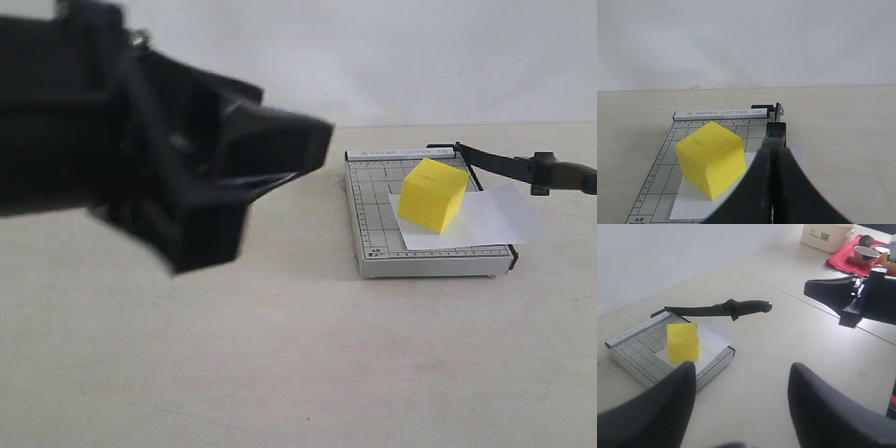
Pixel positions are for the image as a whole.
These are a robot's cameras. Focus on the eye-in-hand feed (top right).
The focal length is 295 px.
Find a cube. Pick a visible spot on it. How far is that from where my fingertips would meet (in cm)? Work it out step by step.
Where the fingertips would meet: pixel (774, 170), depth ~ 12.1 cm
Cube: pixel (711, 159), depth ~ 35.2 cm
Ahead = object depth - fingertip depth = 35.2 - 12.1 = 23.1 cm
Right of the fingertips ~ -7.4 cm
Down from the fingertips ~ 5.2 cm
Distance = sqrt(ahead**2 + right**2 + down**2) = sqrt(23.1**2 + (-7.4)**2 + 5.2**2) = 24.8 cm
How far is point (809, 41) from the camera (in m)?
0.59
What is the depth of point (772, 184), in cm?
9.7
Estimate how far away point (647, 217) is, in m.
0.36
